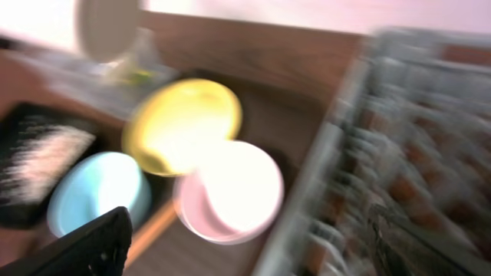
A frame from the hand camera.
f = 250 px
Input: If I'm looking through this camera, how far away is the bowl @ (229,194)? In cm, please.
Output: 32.3 centimeters
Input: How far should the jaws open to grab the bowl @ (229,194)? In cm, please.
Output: 11.8 centimeters
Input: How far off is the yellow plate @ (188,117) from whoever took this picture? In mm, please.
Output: 427 millimeters
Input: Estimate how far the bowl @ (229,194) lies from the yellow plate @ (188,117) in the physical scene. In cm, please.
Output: 16.7 centimeters
